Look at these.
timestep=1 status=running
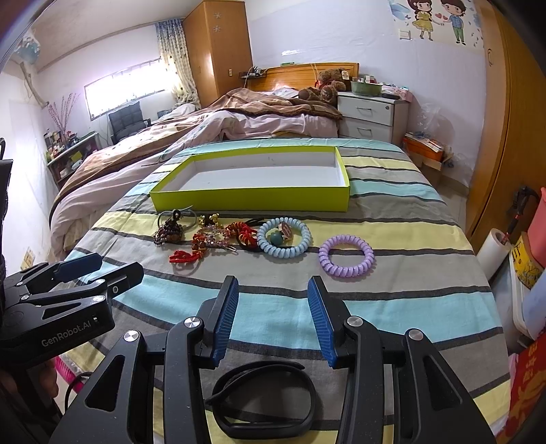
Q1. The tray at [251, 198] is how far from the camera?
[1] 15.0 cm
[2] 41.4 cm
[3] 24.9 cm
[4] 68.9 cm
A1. 3

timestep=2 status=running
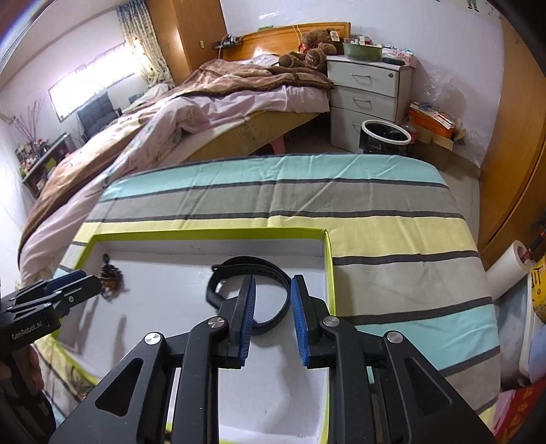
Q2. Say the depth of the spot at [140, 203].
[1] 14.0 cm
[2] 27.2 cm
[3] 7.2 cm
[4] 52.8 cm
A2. 2

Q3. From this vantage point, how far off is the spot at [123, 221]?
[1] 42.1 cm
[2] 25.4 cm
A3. 2

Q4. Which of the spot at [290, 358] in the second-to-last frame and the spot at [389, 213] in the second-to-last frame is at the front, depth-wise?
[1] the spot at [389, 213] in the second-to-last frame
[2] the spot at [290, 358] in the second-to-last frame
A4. 2

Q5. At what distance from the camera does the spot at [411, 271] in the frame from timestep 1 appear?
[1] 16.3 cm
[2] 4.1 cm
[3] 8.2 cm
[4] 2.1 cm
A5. 1

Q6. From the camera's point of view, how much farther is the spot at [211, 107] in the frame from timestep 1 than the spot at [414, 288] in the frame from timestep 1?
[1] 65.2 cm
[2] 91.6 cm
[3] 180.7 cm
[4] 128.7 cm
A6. 3

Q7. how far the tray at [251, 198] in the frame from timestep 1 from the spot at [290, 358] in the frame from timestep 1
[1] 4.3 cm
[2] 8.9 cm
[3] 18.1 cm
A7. 3

